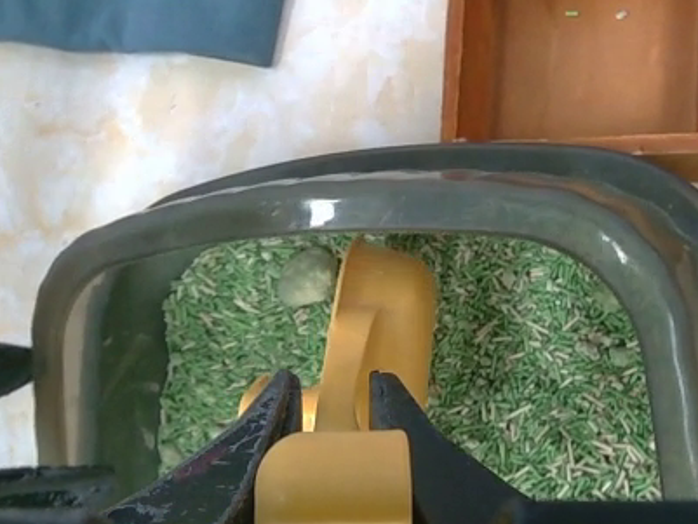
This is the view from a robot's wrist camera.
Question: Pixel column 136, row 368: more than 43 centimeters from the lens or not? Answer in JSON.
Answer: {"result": false}

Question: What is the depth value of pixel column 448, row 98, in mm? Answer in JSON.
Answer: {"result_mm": 253}

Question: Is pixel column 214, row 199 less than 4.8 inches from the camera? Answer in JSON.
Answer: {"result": false}

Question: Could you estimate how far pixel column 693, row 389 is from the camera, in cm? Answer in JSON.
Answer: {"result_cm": 15.3}

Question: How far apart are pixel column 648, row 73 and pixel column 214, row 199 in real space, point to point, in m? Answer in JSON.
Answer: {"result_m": 0.174}

